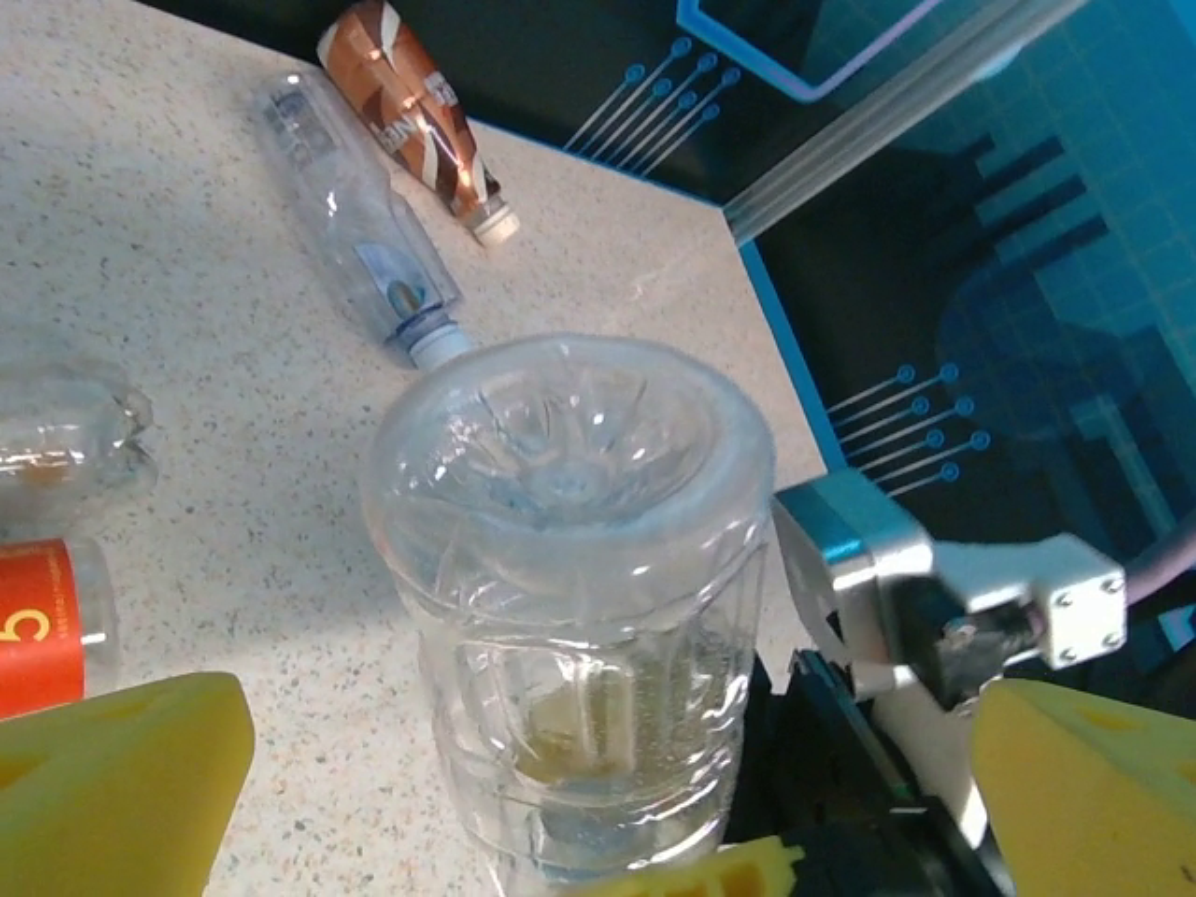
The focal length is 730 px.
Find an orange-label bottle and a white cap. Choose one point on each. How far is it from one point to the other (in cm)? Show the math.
Orange-label bottle: pixel (40, 602), depth ≈ 22.1 cm
White cap: pixel (441, 344), depth ≈ 40.7 cm
Gap across the image ≈ 13.5 cm
Depth gap = 40.7 − 22.1 = 18.6 cm
Distance = √(gap across the image² + depth gap²) = √(13.5² + 18.6²) = 23.0 cm
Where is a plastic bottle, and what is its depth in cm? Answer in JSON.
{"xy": [397, 288], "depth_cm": 39.9}
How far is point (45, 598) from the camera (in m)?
0.22
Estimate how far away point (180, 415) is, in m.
0.33
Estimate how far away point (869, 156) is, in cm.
77.1
